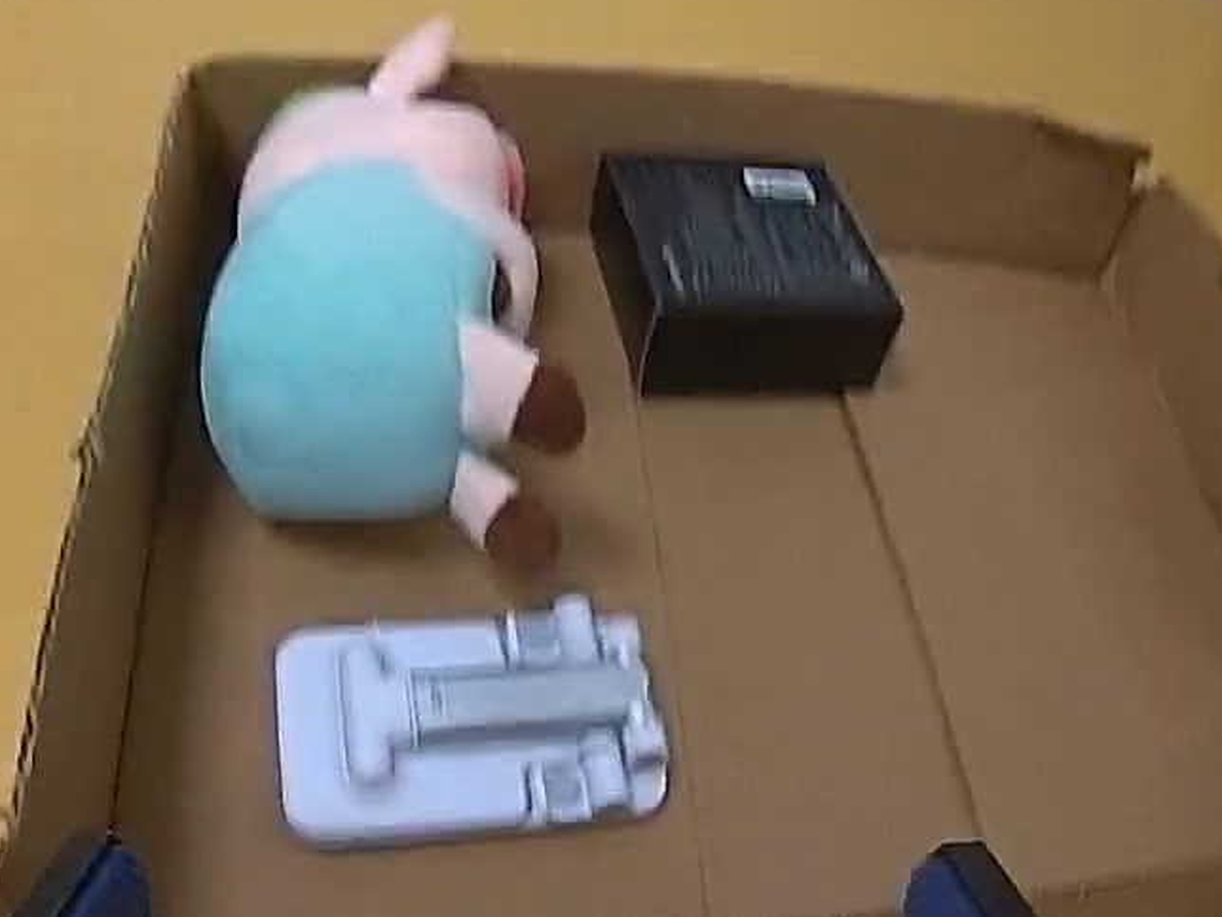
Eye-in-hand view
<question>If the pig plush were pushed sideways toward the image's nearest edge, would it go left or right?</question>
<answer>Left</answer>
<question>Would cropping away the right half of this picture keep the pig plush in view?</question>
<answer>Yes</answer>
